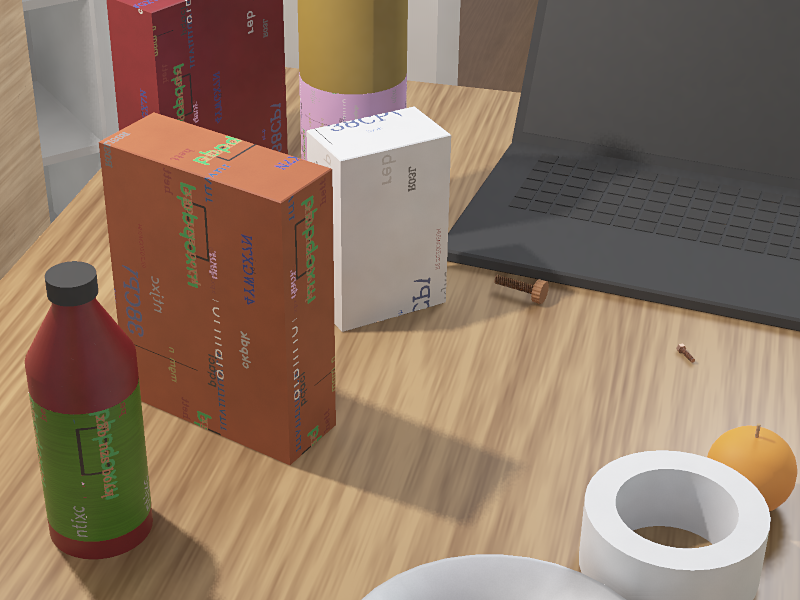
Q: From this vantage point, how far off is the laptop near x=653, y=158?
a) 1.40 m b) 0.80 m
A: a
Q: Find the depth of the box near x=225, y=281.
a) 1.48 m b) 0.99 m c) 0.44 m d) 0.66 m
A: b
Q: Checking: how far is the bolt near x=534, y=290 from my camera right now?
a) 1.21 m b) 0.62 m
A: a
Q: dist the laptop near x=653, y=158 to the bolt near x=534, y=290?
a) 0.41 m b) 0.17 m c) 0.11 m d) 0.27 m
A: d
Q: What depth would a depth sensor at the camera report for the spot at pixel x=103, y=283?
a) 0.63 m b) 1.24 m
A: b
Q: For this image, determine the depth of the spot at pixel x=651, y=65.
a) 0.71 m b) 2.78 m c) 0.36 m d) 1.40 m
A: d
